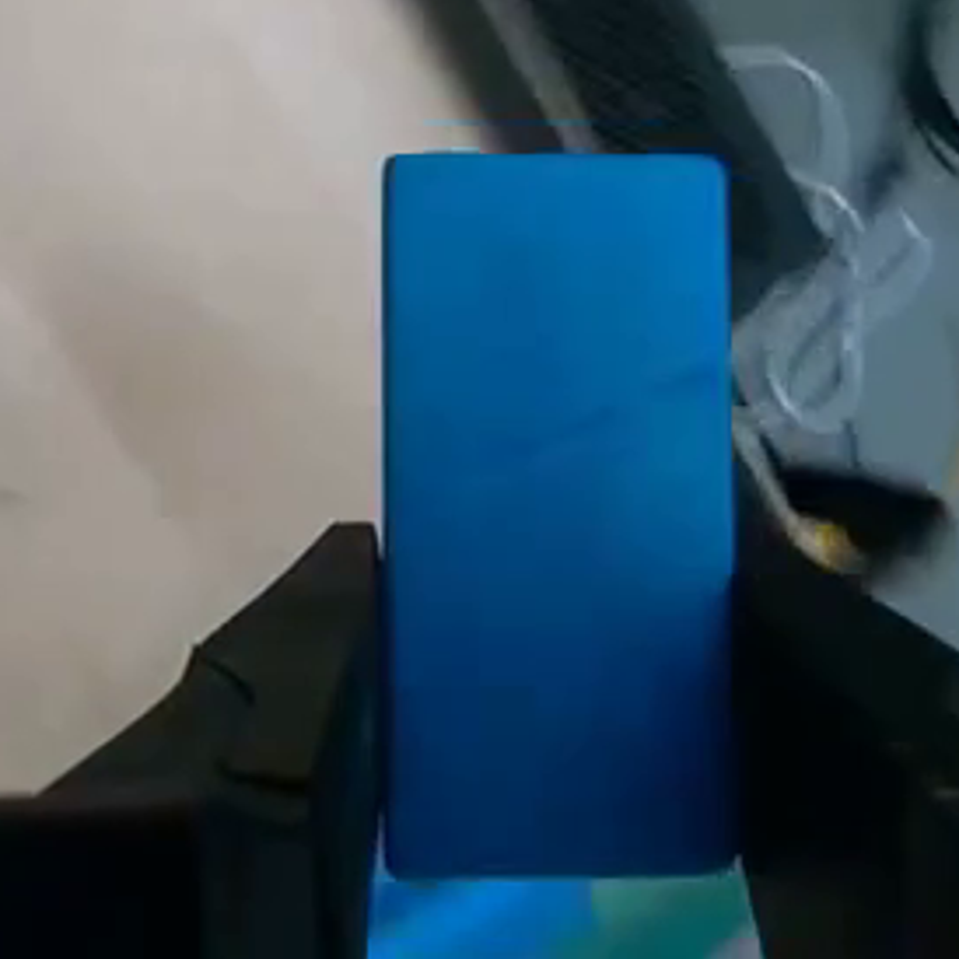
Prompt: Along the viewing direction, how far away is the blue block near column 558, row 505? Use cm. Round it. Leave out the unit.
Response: 9

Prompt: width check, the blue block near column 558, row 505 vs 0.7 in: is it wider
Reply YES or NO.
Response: YES

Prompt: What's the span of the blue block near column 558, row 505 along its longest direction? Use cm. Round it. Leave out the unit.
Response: 6

